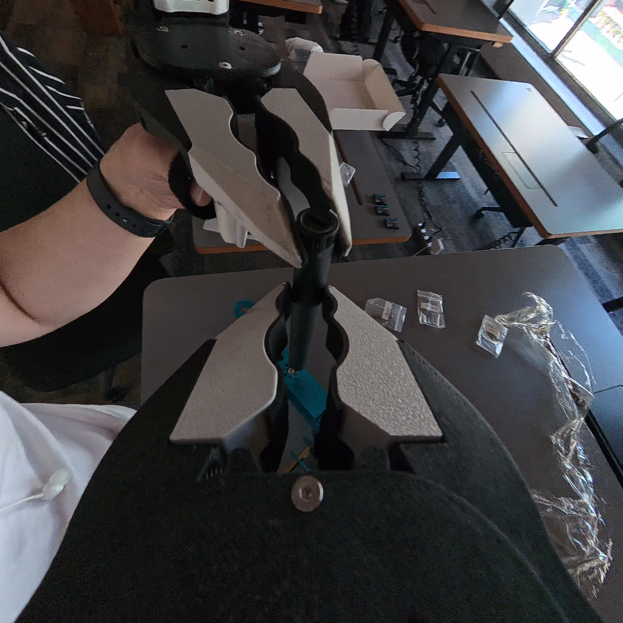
How far does pixel (436, 361) sit from pixel (54, 523) (centimetres)? Leave out the unit.

41.7

Compared with pixel (458, 250), is pixel (436, 361) closer to the camera? (yes/no)

yes

Along the camera's optical axis, how much farther is pixel (568, 76) than pixel (361, 64) (centimetres)? Leave out the unit.

166.9

Which is the more faraway one, pixel (358, 65) or pixel (126, 114)?

pixel (126, 114)

So how far away from us is pixel (54, 523) in this picture (centimetres)? Leave out the unit.

18.9

Can you estimate how far pixel (126, 114) is from pixel (458, 250) (centimetres)? Leave out the unit.

261.3

